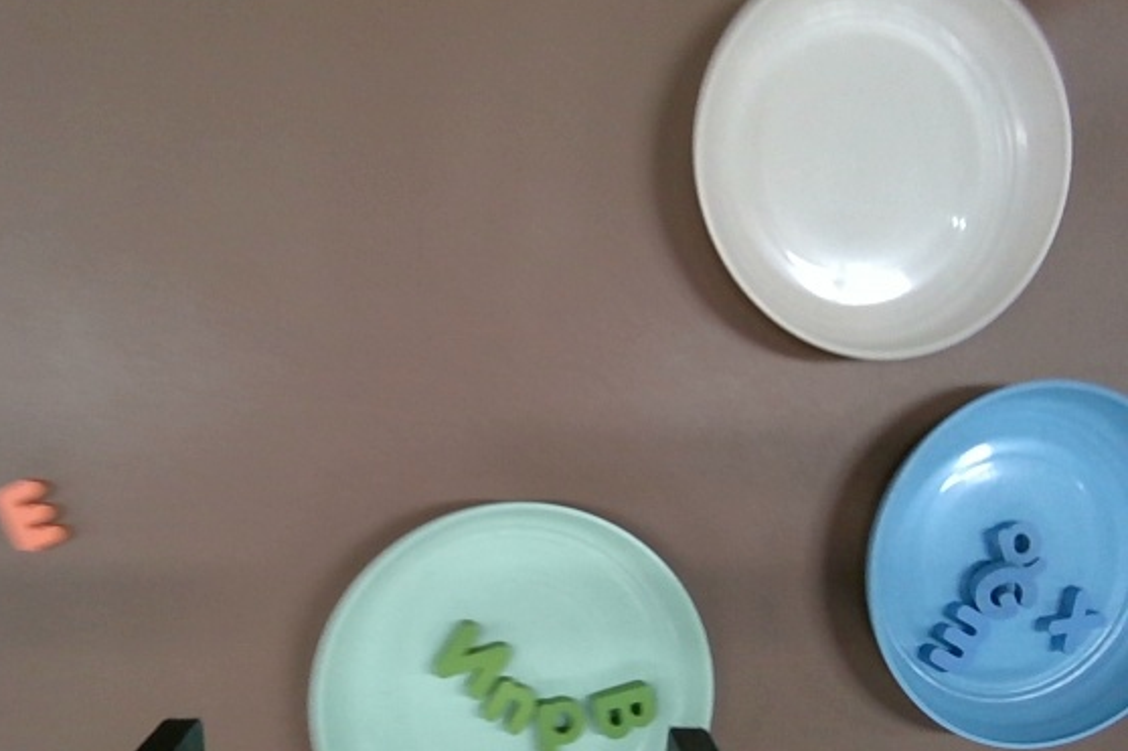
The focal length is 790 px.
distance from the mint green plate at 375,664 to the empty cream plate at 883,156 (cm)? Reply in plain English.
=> Around 37.0 centimetres, point to point.
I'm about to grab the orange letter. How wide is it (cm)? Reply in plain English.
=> Just about 2.7 centimetres.
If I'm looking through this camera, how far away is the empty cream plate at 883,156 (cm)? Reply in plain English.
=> It's roughly 40.5 centimetres from the lens.
